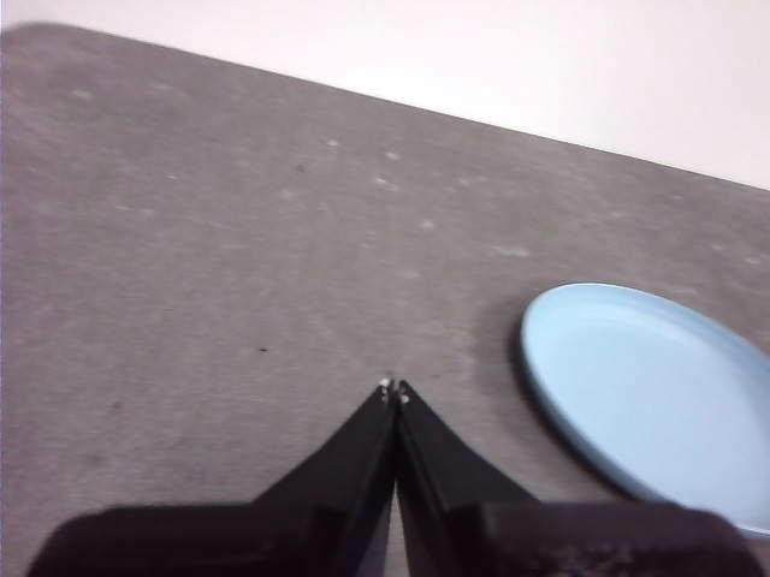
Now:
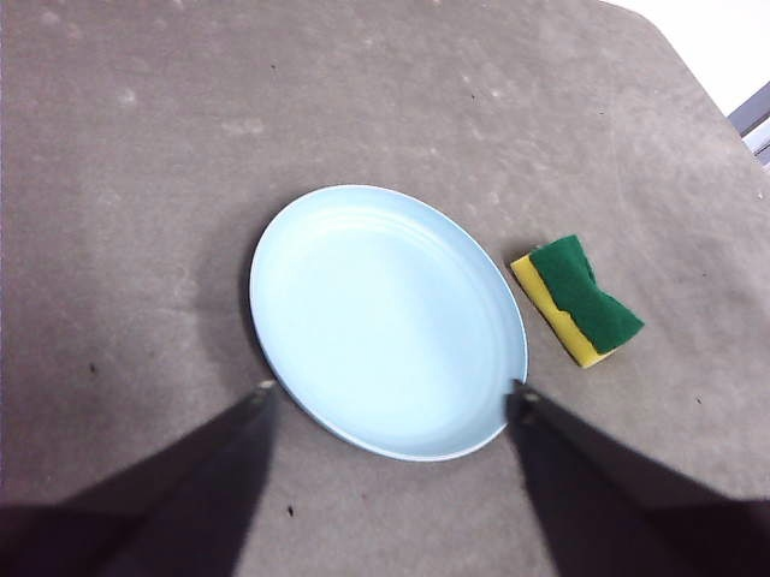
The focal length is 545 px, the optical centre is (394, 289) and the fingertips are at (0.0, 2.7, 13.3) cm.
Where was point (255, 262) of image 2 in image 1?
[524, 327]
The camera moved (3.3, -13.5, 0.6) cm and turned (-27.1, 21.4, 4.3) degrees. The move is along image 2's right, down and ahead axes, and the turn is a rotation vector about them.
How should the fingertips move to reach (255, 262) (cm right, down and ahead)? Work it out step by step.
Match in image 1: (524, 327)
Lens distortion: small
With the camera's turn undone = (524, 327) rotated by (27.1, -21.4, -4.3) degrees = (308, 52)
Parallax in y = 52 - 262 = -210 px
Pixels from centre = 52 - 289 = -237 px
Depth = (focal length × move down - pixels from centre × move ahead) / parallax = (545 × (-13.5) - (-237) × 0.6) / (-210) = (-7357.5 - (-142.2)) / (-210) = -7215.3 / (-210) = 34.4 cm
Right of the camera = (x - centre x) × depth / focal length = (255 - 394) × 34.4 / 545 = -8.8 cm
Down from the camera = (y - centre y) × depth / focal length = (262 - 289) × 34.4 / 545 = -1.7 cm
From the fingertips = (right, down, depth) - fingertips = (-8.8, -1.7, 34.4) - (0.0, 2.7, 13.3) = (-8.8, -4.4, 21.1) cm
Would closing now pinch that exact spot? no
